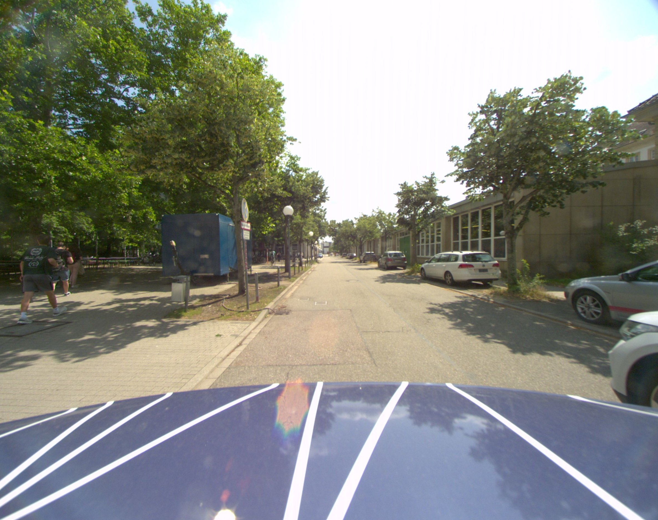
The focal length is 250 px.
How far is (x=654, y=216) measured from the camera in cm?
1154

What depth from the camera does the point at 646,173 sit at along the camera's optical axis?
1151cm

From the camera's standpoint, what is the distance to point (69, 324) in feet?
18.1

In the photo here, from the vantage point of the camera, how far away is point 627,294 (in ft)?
14.5

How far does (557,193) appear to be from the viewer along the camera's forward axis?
7107 mm

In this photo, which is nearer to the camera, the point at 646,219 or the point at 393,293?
the point at 393,293

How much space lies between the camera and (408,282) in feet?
45.2

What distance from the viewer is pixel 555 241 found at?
11.6 m

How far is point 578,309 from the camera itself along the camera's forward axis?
525 cm

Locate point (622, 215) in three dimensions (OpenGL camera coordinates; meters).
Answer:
(13.01, 1.99, -11.58)

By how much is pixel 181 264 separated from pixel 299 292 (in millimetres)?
5042

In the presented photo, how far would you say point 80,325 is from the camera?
5477mm

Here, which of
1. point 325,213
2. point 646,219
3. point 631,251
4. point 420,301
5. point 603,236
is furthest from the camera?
point 325,213

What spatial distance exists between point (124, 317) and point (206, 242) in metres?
4.65

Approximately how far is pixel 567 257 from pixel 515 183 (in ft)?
16.3

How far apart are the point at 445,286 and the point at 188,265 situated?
37.5ft

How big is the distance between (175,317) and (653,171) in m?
19.6

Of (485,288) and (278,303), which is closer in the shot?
(278,303)

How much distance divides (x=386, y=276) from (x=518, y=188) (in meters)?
9.76

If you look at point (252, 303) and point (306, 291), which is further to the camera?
point (306, 291)

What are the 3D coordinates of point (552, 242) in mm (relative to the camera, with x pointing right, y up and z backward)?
(10016, 778, -11615)

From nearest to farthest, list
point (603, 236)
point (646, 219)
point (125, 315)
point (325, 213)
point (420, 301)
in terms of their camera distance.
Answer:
point (125, 315) < point (420, 301) < point (603, 236) < point (646, 219) < point (325, 213)

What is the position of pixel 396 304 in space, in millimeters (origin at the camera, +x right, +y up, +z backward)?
(2142, -1409, -8156)
